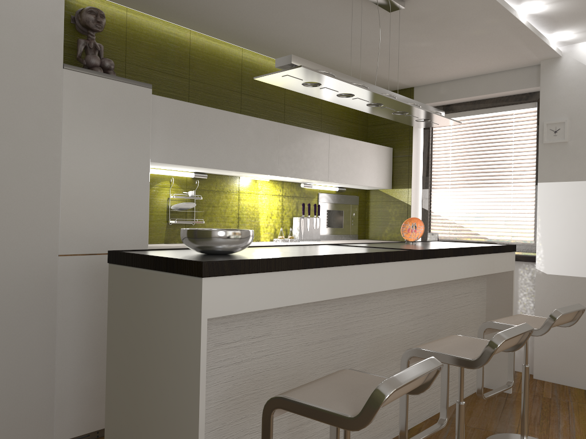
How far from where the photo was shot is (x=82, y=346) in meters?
2.79

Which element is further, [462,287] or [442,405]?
[462,287]

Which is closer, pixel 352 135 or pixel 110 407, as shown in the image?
pixel 110 407

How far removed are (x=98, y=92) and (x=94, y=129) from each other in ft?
0.70

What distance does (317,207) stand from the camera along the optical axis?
195 inches

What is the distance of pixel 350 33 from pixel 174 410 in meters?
2.94

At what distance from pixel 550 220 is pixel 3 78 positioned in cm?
398

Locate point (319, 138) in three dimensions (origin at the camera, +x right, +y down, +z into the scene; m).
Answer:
(0.23, -0.71, 4.45)

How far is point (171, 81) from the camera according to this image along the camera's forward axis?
372cm

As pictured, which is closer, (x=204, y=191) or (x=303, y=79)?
(x=303, y=79)

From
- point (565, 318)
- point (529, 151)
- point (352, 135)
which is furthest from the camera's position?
point (352, 135)

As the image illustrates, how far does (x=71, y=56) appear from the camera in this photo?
3.19 m

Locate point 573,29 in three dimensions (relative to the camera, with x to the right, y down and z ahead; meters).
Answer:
(2.09, -1.42, 3.78)

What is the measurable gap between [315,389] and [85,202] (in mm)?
1800

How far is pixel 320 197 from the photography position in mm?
4965

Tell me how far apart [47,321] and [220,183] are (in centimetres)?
178

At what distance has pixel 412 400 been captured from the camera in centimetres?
317

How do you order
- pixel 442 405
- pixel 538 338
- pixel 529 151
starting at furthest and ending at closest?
1. pixel 529 151
2. pixel 538 338
3. pixel 442 405

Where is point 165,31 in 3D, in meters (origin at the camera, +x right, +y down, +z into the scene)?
(-0.93, -1.37, 3.68)

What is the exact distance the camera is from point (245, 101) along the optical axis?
4.25 m

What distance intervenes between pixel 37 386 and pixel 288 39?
2.88 metres

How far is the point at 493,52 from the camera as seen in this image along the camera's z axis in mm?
4072

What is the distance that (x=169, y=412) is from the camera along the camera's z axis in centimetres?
183
